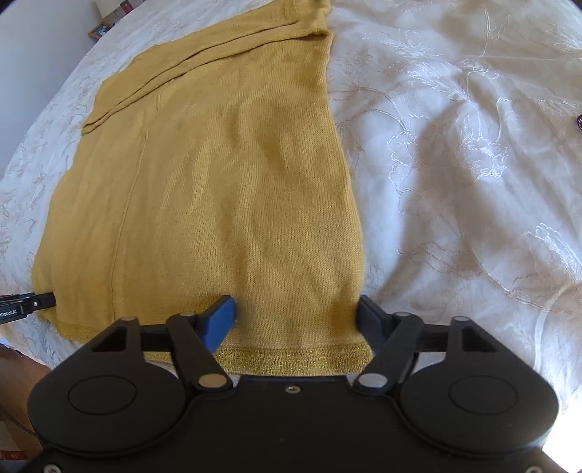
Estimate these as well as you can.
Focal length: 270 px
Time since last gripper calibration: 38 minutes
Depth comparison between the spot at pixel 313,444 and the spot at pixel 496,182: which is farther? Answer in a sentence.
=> Comparing the spot at pixel 496,182 and the spot at pixel 313,444, the more distant object is the spot at pixel 496,182.
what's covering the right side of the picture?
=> a white embroidered bedspread
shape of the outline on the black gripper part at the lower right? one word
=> oval
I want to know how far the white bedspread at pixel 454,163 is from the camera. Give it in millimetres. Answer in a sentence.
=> In this image, the depth of the white bedspread at pixel 454,163 is roughly 132 millimeters.
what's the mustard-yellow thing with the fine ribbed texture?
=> It's a piece of knit fabric, probably a garment, laid out flat.
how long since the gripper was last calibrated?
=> 38 minutes
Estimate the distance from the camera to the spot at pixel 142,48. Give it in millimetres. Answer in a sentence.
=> The spot at pixel 142,48 has a depth from the camera of 396 millimeters.
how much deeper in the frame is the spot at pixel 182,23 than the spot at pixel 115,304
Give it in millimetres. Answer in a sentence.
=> The extra depth of the spot at pixel 182,23 over the spot at pixel 115,304 is 219 millimeters.
